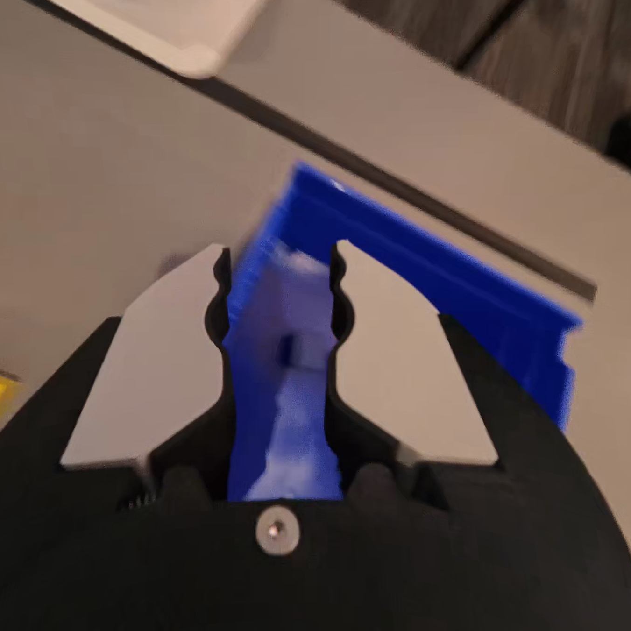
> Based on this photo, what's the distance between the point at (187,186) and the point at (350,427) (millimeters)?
287
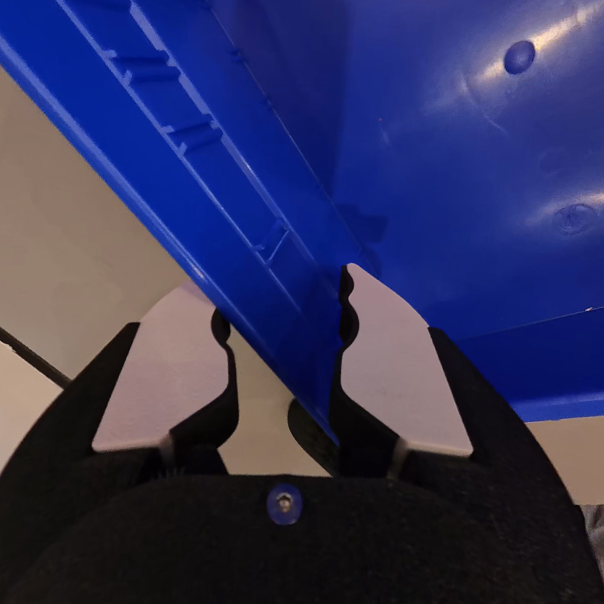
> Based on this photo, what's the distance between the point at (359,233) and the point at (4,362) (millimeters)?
2735
